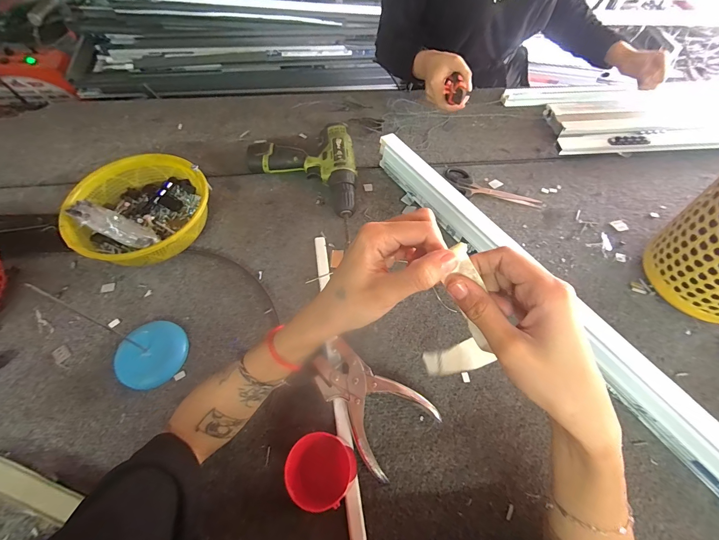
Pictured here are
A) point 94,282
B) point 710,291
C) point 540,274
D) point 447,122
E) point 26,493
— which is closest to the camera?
point 540,274

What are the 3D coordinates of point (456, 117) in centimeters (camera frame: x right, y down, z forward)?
(20.9, -32.9, 69.6)

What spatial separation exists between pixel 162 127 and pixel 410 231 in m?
0.677

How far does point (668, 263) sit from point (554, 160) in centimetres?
27.9

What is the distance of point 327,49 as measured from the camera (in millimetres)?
1250

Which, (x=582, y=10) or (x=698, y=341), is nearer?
(x=698, y=341)

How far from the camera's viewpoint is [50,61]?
1.340 metres

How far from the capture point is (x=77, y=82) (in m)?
1.260

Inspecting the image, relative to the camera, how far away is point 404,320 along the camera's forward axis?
455 millimetres

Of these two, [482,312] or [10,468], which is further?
[10,468]

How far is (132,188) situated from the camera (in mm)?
532

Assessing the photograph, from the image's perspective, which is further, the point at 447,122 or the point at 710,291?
the point at 447,122

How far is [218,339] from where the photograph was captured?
17.00 inches

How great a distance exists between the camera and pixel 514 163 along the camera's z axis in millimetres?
619

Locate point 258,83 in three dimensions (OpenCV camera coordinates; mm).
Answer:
(-404, -745, 1286)

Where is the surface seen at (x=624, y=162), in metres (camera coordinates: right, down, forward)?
(0.510, -0.207, 0.621)

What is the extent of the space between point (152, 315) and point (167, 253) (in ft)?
0.284

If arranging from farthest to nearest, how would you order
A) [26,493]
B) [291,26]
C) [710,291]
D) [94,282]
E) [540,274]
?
[291,26]
[94,282]
[710,291]
[26,493]
[540,274]

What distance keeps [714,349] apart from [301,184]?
656 mm

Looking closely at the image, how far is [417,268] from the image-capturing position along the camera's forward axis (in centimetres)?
19.9

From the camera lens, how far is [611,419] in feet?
0.621

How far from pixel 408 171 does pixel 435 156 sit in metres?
0.126

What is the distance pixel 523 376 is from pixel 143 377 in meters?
0.416
